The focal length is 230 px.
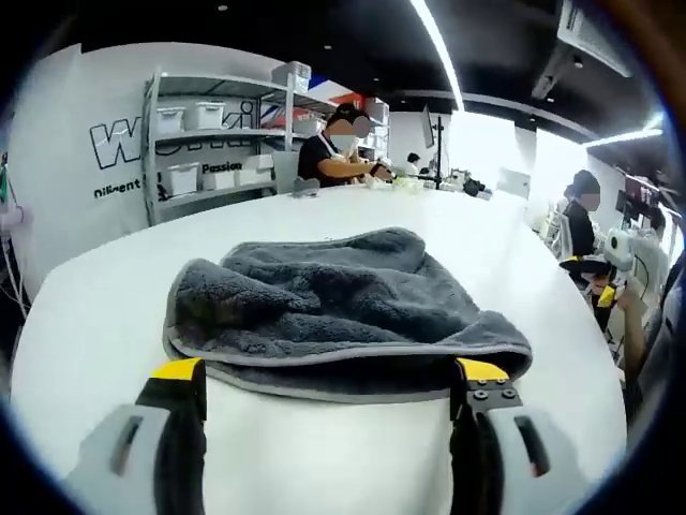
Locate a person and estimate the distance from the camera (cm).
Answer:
(343,150), 149.7 cm

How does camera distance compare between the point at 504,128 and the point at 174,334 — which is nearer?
the point at 174,334

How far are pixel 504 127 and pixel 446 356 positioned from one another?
23.690 ft

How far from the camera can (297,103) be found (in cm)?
280.0

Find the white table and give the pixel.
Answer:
[97,322]

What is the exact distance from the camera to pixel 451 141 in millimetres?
5334

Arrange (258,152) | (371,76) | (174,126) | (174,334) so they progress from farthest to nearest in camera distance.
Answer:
1. (371,76)
2. (258,152)
3. (174,126)
4. (174,334)

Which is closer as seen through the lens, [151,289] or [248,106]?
[151,289]

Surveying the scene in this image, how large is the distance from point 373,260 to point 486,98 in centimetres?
616.3

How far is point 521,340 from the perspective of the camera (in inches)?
5.62

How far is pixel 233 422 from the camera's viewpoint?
12.6 centimetres

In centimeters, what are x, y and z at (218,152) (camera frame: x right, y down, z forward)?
(-152.0, -135.6, 232.6)

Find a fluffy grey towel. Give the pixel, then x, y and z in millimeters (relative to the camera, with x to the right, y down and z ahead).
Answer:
(343, 311), at (5, 50, 218)

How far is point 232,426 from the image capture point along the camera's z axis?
12.2 cm

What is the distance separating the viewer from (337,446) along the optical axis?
0.388ft

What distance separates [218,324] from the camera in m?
0.18

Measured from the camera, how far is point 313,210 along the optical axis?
0.75m

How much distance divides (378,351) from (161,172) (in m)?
2.74

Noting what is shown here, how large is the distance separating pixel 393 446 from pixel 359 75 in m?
5.42

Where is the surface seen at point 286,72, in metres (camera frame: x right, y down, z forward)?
(-0.691, -2.500, 2.173)
